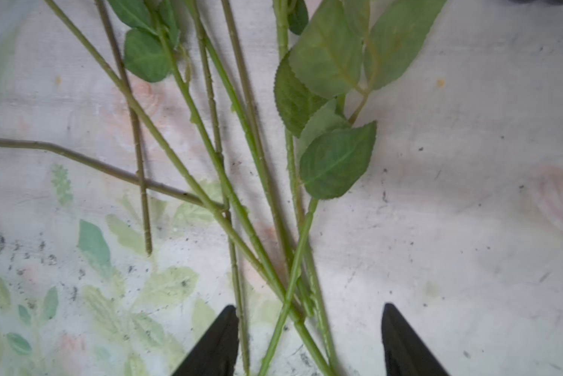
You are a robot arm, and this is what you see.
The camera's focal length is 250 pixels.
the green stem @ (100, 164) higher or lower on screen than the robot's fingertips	higher
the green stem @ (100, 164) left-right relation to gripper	left
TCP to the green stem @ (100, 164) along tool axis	13.0 cm
